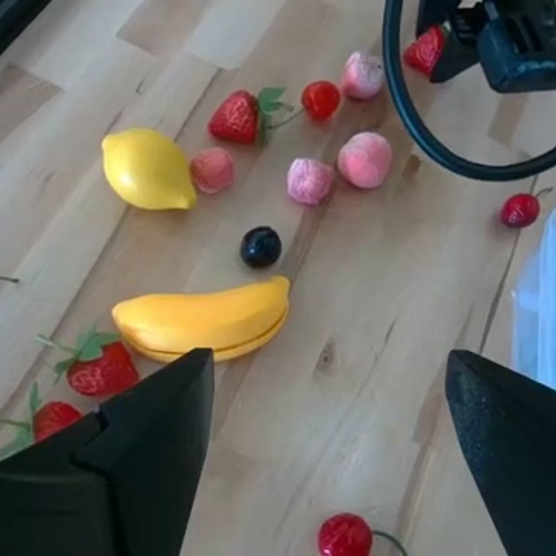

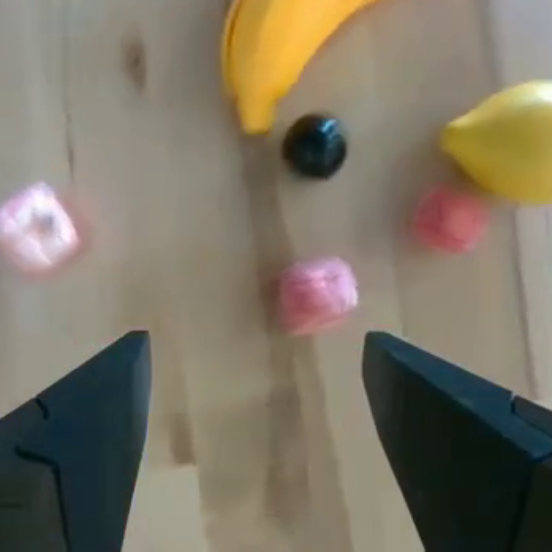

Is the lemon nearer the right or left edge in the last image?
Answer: Right
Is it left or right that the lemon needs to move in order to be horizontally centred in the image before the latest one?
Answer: Right
